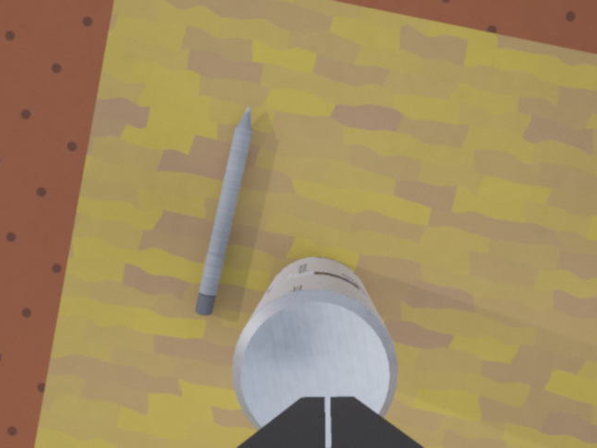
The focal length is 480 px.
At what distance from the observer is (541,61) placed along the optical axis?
0.964 ft

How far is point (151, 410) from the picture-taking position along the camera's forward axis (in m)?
0.315

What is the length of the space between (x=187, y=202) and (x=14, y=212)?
11.2 centimetres

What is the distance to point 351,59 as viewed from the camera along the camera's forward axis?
0.982 ft

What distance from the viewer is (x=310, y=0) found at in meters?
0.299

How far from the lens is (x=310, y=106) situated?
0.302 meters

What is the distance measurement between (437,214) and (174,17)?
0.679 feet

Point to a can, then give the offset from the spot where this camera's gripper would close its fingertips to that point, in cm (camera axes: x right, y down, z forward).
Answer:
[313,344], offset (-0.3, -1.1, 3.4)

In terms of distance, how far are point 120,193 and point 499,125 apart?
0.803ft

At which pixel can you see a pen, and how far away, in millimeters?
[225,216], 296 millimeters

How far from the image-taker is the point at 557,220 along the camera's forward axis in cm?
29.8

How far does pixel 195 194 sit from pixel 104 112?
0.077 meters

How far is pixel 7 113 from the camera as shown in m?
0.311

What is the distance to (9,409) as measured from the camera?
12.58 inches

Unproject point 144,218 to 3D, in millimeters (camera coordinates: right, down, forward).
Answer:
(-99, -3, 310)

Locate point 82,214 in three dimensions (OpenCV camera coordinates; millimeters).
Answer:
(-138, -6, 311)
